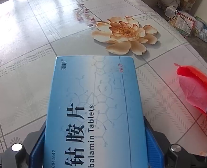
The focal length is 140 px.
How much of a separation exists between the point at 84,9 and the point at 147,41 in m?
0.135

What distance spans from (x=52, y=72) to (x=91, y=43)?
0.226 ft

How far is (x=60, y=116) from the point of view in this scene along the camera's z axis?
0.256 feet

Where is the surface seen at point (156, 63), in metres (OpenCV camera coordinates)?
(0.072, -0.028, 0.185)

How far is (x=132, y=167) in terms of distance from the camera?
2.61 inches

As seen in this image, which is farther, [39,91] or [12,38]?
[12,38]

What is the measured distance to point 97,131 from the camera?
0.247 ft

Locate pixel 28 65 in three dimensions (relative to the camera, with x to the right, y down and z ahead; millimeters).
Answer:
(-97, -24, 166)

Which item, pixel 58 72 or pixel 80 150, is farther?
pixel 58 72

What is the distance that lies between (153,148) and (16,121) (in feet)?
0.432

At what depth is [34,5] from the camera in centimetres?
24.9

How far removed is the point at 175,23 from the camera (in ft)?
3.510

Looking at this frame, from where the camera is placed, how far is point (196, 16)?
1246 millimetres

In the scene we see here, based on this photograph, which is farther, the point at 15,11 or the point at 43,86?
the point at 15,11

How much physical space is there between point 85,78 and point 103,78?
0.040 ft

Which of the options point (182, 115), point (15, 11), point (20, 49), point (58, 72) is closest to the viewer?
point (58, 72)

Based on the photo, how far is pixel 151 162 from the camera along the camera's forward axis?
0.071 meters

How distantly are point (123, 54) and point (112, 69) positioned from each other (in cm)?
9.5

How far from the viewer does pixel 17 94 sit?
0.472 ft

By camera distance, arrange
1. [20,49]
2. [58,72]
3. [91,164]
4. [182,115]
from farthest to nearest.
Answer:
[20,49], [182,115], [58,72], [91,164]

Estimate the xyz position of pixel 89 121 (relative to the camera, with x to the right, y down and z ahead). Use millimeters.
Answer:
(-7, 21, 78)

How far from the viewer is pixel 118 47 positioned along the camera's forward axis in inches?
7.62

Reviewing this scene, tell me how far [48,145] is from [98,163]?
2.8 centimetres
